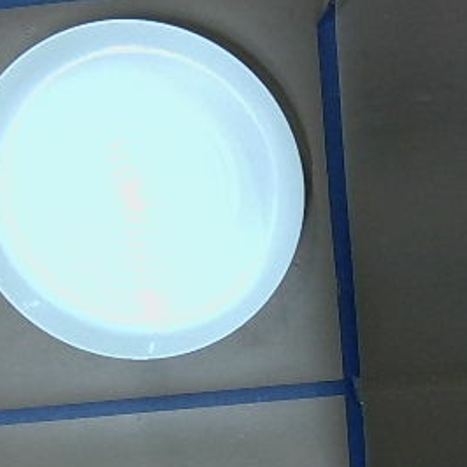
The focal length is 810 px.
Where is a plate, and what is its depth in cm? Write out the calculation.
Location: (136, 183)
Edge pixels: (132, 20), (132, 357)
Size in pixels = 357 - 20 = 337 px
Actual size ~ 18.8 cm
Distance from the camera = focal length * actual size / size in pixels = 810 * 18.8 / 337 = 45.2 cm
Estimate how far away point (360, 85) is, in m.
0.44
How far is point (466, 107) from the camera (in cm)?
43.9
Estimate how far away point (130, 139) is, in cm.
44.4
